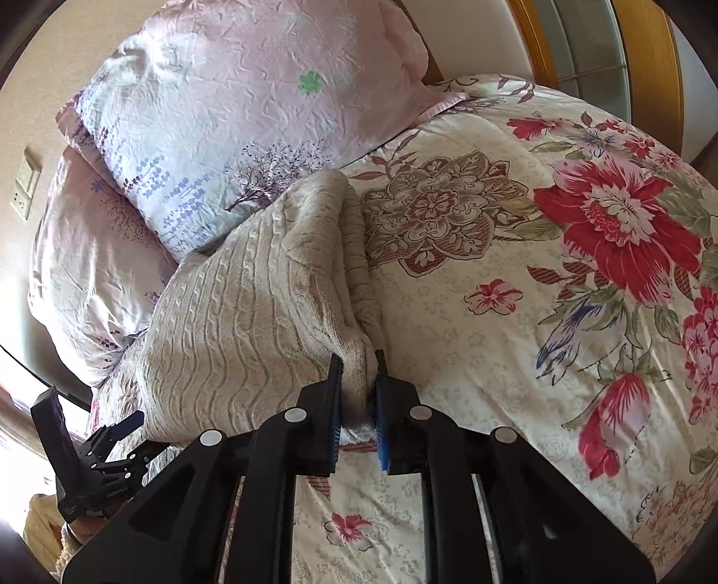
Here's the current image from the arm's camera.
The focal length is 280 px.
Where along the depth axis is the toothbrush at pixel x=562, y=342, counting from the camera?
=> toothbrush not visible
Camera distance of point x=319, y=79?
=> about 20.4 cm
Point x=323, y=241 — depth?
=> about 14.9 cm
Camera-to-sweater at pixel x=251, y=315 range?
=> about 15.3 cm
